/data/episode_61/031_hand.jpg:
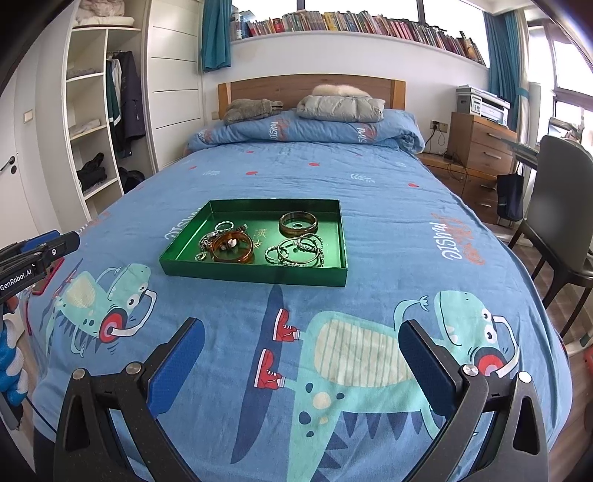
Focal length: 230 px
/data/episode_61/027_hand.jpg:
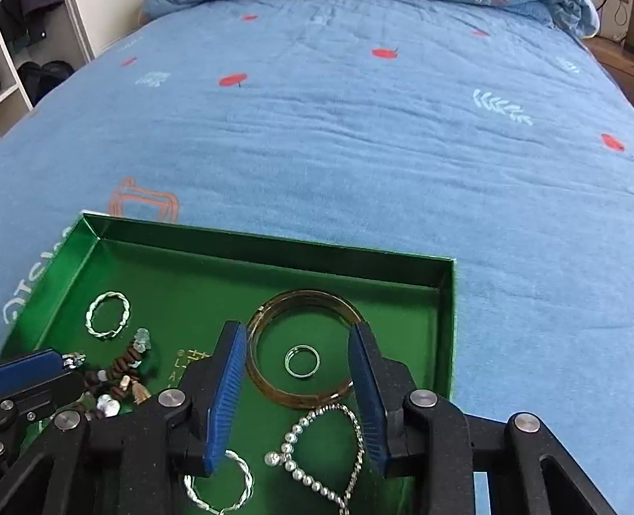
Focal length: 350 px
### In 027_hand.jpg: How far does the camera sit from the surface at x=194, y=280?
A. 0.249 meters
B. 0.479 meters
A

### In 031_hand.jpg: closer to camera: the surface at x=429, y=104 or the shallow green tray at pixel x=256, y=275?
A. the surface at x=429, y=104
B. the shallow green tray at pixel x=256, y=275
B

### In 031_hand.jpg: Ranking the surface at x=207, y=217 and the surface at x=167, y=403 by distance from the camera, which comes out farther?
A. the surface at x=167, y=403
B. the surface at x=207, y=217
B

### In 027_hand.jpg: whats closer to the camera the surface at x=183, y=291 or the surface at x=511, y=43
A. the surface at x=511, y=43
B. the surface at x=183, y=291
B

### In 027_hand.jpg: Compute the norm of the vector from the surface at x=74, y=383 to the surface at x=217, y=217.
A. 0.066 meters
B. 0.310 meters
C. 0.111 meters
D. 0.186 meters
D

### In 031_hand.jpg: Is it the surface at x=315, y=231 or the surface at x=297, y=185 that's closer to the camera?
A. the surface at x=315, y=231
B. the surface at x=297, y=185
A

